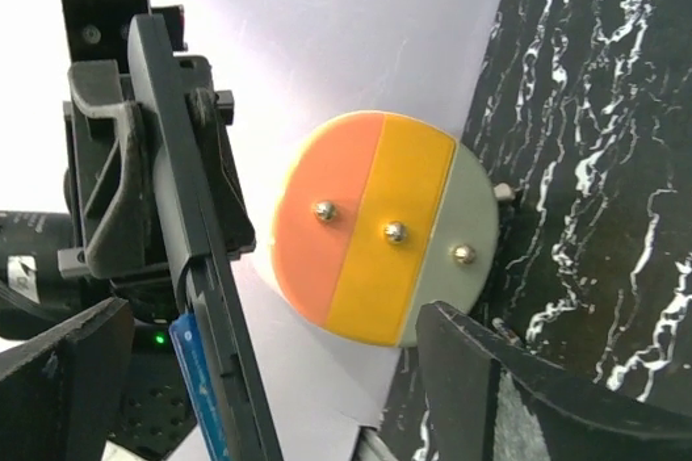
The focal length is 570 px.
Input: Where does the blue battery at (183, 329) sit laterally compared with the fingertips? Use meters.
Output: left by 0.022m
Input: Tell me the distance from the viewpoint to the blue battery at (183, 329). Use meters.
Output: about 0.145m
